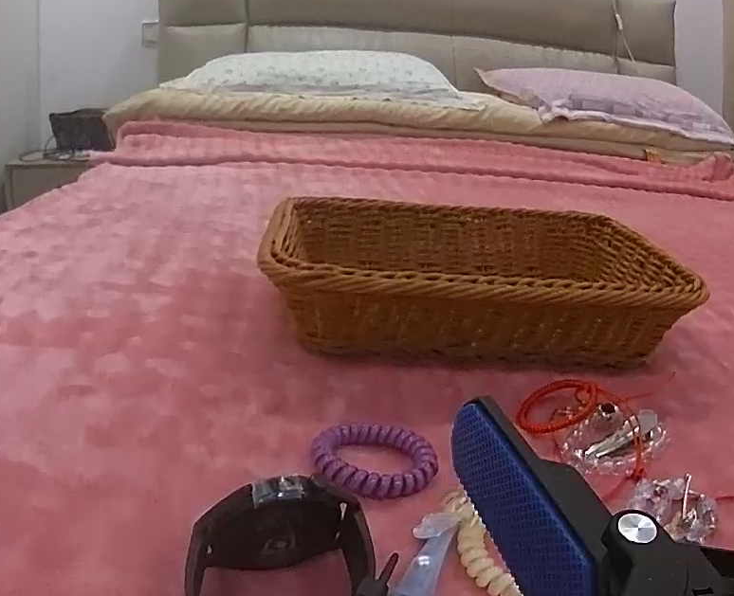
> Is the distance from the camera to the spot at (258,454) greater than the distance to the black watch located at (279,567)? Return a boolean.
true
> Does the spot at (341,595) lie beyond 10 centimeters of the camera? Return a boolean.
true
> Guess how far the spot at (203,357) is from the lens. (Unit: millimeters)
approximately 326 millimeters
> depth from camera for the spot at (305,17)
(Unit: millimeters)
approximately 1688 millimeters
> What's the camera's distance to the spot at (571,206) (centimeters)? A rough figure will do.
approximately 88 centimeters
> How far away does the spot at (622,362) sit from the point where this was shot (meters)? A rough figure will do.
approximately 0.36 meters
